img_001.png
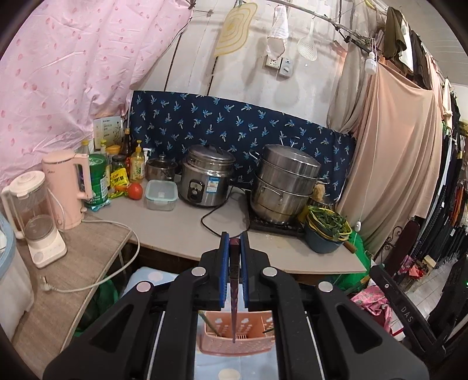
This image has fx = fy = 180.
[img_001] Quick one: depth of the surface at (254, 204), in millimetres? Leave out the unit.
824

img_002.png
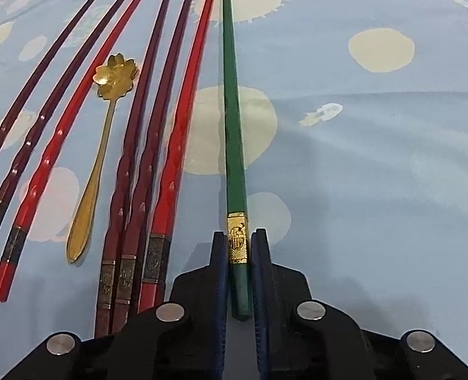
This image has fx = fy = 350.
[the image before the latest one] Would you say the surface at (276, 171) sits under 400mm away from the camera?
no

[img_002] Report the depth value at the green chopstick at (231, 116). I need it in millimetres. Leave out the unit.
158

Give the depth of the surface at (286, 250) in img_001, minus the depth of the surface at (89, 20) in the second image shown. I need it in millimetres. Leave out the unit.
471

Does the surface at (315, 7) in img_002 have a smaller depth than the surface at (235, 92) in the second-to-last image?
yes

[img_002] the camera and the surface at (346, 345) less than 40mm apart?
no

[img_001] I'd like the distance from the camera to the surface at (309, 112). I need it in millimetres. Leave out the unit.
1041

